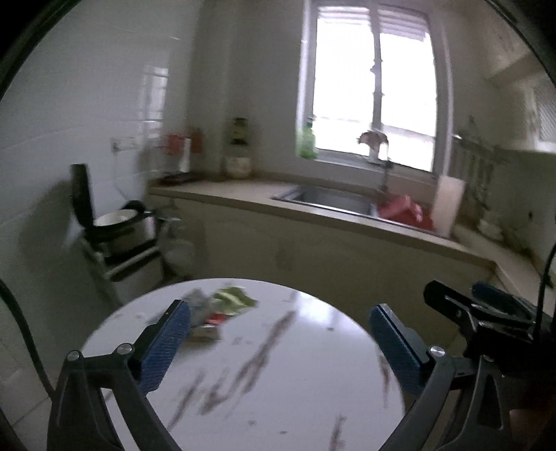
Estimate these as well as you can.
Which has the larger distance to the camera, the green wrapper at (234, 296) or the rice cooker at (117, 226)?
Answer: rice cooker
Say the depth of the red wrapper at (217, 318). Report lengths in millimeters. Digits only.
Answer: 366
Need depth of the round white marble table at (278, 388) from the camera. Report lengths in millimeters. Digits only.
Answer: 250
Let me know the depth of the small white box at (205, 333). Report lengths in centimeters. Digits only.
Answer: 33.2
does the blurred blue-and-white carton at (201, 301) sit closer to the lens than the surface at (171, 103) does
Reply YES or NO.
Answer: YES
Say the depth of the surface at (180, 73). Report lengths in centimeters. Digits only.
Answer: 106.7
